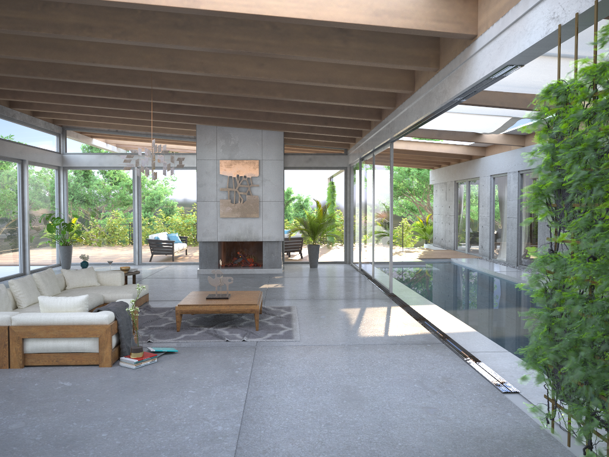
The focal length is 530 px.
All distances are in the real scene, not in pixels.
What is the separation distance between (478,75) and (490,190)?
1130cm

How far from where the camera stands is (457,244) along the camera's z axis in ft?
61.0

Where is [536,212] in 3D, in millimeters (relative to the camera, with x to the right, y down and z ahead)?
(1502, -102, 3419)

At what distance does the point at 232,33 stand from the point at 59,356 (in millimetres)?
3854

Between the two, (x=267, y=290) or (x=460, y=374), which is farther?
(x=267, y=290)

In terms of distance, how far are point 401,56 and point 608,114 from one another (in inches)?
137

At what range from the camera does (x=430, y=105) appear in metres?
6.43

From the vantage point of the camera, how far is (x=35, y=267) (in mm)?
12964

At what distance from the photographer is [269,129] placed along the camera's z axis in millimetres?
11769

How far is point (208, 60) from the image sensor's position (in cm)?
704

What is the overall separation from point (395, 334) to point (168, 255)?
370 inches

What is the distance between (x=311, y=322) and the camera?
7171 mm

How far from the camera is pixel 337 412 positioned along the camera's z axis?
4035 mm

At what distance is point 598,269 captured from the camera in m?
2.85

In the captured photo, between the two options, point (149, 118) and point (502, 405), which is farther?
point (149, 118)

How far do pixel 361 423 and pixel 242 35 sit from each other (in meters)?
4.27

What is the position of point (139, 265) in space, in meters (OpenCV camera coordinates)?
(-4.51, 1.00, 14.42)

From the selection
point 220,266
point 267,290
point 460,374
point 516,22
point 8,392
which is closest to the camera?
point 516,22

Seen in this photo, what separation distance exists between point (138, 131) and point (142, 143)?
0.56 metres

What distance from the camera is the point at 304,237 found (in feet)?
43.9

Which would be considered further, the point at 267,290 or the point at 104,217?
the point at 104,217

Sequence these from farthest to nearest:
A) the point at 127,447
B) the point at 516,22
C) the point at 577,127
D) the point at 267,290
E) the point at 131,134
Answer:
the point at 131,134, the point at 267,290, the point at 516,22, the point at 127,447, the point at 577,127

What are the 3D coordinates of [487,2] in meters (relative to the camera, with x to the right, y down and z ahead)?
(1.59, -1.96, 4.58)
